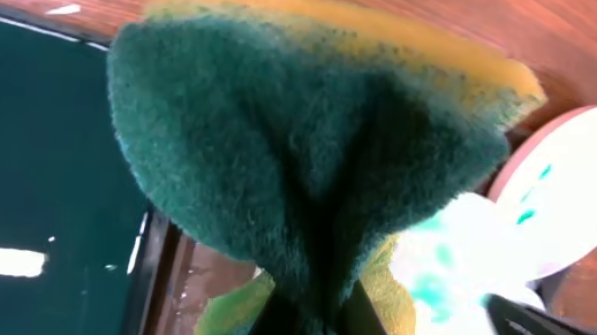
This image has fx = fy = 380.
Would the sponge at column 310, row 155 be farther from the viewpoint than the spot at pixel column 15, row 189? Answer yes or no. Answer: No.
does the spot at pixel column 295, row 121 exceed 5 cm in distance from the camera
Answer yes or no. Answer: Yes.
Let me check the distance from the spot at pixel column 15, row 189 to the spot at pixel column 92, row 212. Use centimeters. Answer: 3.8 cm.
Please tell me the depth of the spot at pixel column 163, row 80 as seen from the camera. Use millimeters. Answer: 85 mm.
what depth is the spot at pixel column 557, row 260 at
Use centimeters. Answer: 36.5 cm.
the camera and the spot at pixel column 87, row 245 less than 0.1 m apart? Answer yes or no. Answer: No.
